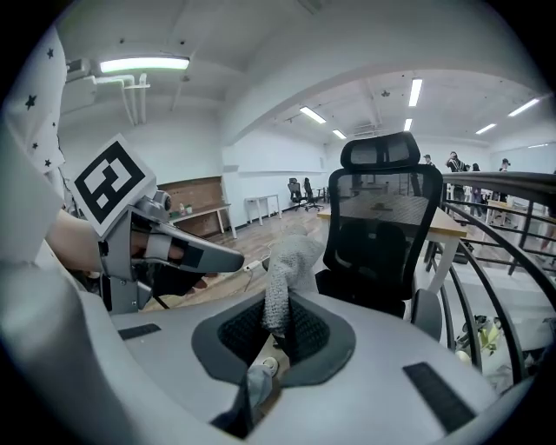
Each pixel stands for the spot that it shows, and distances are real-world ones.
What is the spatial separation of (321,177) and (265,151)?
3.34m

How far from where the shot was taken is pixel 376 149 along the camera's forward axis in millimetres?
468

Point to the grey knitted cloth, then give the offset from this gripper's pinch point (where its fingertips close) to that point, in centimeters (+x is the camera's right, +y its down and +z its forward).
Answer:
(285, 268), offset (1.1, -1.7, -0.4)

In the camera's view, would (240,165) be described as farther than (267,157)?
No

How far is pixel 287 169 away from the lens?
428.9 centimetres

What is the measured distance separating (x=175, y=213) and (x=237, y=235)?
1.34m

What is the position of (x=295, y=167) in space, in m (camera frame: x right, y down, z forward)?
(0.574, -2.087, 4.588)

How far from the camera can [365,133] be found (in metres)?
4.21

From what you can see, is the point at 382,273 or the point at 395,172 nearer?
the point at 395,172

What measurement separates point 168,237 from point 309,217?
360.5 centimetres

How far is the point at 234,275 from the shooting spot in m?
1.49

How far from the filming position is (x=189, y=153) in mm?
2244

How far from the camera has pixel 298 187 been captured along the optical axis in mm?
4392

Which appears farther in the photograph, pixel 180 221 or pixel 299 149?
pixel 299 149

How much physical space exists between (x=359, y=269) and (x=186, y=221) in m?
3.15

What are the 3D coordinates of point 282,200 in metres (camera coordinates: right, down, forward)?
(0.088, -0.813, 4.472)

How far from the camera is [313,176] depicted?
5.43m

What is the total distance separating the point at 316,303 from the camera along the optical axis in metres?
0.07
